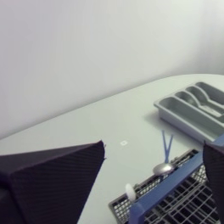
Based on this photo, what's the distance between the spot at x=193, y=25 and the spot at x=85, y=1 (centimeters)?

Best guess: 61.5 cm.

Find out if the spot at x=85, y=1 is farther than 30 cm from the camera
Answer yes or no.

Yes.

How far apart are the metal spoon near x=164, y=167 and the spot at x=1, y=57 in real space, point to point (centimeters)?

Just about 56.5 cm.

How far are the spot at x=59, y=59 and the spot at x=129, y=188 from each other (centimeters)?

About 51.2 cm, straight-line.

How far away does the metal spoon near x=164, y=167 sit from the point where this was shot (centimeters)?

I'd say 31.4 cm.

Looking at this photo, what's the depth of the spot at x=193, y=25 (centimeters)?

Looks like 87.8 cm.

